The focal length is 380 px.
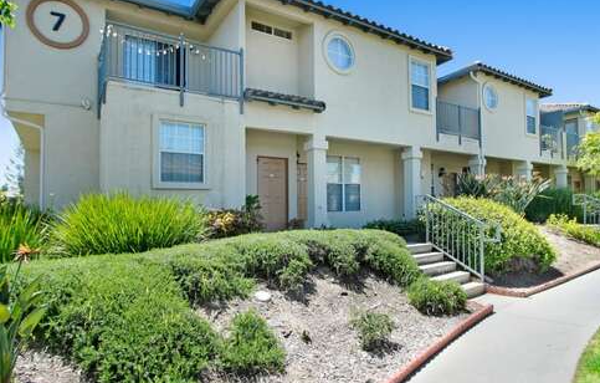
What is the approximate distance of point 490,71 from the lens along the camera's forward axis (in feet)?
49.5

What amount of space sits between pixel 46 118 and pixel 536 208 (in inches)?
672

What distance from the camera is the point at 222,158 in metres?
9.22

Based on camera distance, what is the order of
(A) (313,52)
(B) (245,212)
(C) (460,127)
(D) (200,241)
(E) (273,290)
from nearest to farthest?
(E) (273,290) < (D) (200,241) < (B) (245,212) < (A) (313,52) < (C) (460,127)

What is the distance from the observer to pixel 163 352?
3558mm

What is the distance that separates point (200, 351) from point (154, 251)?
2.18 meters

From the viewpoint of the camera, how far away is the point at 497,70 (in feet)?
50.3

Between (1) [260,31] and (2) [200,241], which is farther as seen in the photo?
(1) [260,31]

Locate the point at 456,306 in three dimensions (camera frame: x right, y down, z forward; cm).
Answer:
(259, 190, 601)

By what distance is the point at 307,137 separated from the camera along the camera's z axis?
1104cm

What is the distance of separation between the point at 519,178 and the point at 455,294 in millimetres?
11917

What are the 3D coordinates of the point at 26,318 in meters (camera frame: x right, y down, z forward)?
(-2.25, 1.07, 3.34)

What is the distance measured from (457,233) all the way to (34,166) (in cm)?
1221

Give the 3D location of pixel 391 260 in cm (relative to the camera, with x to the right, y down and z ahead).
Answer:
(166, 125, 669)

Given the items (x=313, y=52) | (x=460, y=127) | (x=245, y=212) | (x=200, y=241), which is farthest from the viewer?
(x=460, y=127)

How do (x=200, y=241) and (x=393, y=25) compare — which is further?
(x=393, y=25)

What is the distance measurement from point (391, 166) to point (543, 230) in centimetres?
556

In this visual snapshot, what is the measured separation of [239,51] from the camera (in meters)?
9.75

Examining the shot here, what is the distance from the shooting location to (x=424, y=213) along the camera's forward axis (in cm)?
957

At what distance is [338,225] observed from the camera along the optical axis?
11.9 m

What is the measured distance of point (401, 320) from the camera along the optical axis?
5.52 m

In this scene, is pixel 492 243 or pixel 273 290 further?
pixel 492 243

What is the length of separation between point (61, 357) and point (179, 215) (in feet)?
10.6
